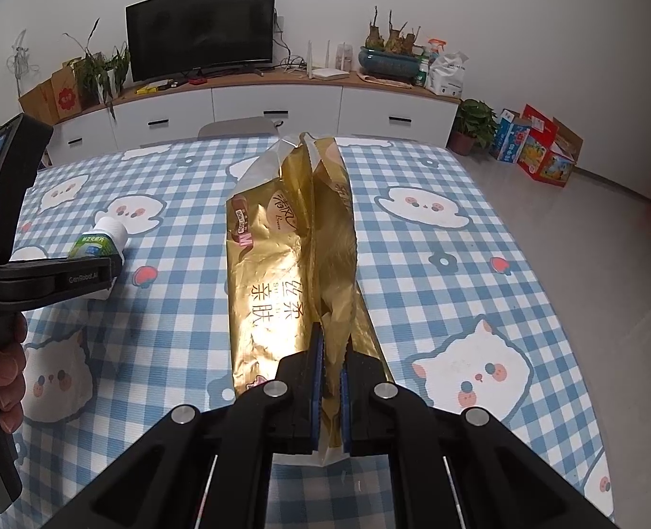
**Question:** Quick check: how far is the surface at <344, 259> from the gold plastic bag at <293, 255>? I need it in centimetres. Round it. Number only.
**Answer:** 5

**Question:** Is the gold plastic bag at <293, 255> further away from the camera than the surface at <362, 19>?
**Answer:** Nope.

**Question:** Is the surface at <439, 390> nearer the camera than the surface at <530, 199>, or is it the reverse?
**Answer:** surface at <439, 390>

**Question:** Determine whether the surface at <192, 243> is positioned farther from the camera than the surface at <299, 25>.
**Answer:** Nope.

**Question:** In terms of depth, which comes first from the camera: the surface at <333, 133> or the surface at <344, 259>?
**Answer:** surface at <344, 259>

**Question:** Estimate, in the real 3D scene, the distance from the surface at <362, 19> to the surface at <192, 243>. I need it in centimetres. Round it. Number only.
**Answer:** 140

